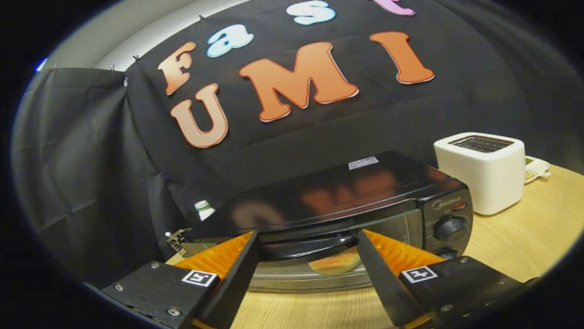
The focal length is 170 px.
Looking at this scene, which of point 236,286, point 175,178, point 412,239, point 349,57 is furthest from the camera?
point 175,178

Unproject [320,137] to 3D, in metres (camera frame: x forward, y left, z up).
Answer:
(0.568, -0.100, 0.096)

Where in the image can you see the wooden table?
[527,243]

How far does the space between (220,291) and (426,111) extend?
2.478 ft

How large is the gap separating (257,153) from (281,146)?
0.098m

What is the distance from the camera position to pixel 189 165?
682 millimetres

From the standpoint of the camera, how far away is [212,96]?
588 mm

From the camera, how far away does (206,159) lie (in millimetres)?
668

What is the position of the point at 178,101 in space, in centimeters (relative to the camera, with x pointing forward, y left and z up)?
(60.9, 56.5, 33.2)

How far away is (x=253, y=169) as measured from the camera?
25.30 inches

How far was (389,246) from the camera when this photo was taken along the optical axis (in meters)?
0.093

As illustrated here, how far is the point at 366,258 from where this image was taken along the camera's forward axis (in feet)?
0.342

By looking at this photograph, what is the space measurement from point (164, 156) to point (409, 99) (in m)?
1.146

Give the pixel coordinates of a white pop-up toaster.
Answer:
[481,174]

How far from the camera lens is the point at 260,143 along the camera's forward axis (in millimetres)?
612

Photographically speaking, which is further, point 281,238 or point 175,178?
point 175,178

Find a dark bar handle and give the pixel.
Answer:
(309, 245)

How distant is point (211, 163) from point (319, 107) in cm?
51.0

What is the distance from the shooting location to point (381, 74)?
45.9 cm

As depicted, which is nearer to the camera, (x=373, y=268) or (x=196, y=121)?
(x=373, y=268)

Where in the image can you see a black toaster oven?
[339,187]
